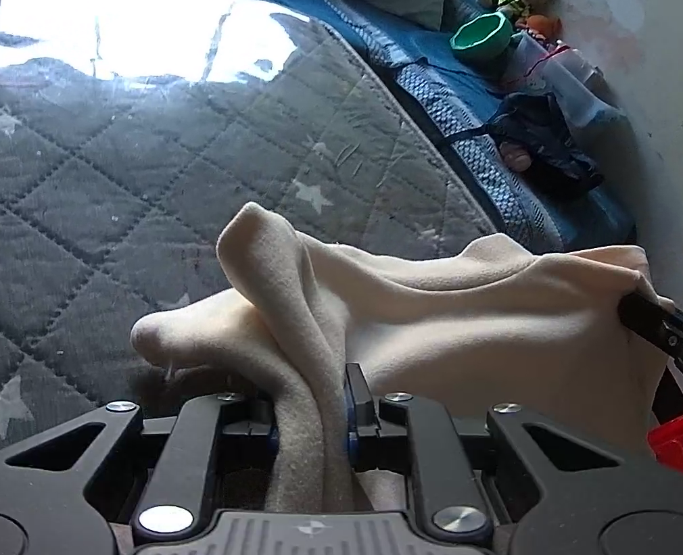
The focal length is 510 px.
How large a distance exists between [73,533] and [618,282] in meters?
0.252

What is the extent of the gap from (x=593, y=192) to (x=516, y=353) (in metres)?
1.537

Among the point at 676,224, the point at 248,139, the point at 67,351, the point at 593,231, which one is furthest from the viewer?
the point at 676,224

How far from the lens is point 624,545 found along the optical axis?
0.051 m

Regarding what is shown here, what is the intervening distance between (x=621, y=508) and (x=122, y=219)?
0.237 m

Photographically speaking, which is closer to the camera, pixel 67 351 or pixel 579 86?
pixel 67 351

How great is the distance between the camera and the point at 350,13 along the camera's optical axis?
5.274 feet

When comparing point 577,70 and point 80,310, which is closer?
point 80,310

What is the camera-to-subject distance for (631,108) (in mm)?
1614

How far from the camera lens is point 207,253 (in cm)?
24.6

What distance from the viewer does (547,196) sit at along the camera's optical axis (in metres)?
1.345

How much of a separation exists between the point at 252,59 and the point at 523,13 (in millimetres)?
1919

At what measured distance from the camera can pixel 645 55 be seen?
1.518 meters

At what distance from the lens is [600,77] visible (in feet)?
5.138

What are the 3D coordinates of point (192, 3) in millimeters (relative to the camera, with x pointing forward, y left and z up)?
(412, 140, 261)

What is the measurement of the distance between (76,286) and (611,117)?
180.4cm

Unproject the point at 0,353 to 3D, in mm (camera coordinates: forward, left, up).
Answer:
(162, 132, -32)

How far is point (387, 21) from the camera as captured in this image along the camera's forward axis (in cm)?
171.7

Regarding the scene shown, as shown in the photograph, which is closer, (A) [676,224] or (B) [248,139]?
(B) [248,139]

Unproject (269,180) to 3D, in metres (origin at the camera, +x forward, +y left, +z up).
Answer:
(0.303, 0.044, 0.059)

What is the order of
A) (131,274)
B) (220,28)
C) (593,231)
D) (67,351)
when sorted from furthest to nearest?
(593,231), (220,28), (131,274), (67,351)

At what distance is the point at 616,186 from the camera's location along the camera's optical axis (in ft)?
5.614

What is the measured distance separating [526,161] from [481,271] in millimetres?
1233
